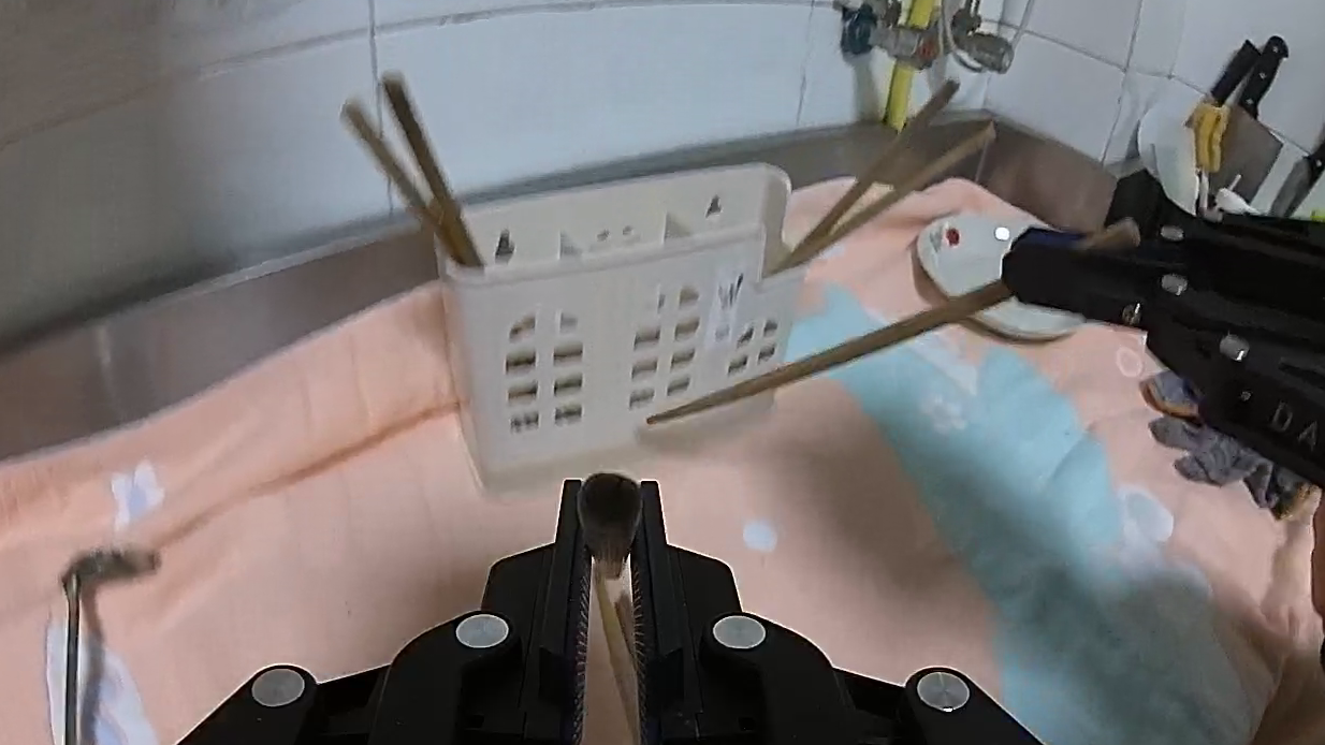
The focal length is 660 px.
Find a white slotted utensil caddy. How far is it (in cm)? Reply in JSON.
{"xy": [623, 329], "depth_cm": 30.7}
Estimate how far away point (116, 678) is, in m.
0.222
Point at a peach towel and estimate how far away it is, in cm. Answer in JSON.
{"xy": [349, 500], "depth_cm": 33.5}
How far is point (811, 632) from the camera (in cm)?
28.3
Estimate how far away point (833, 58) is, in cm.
49.2
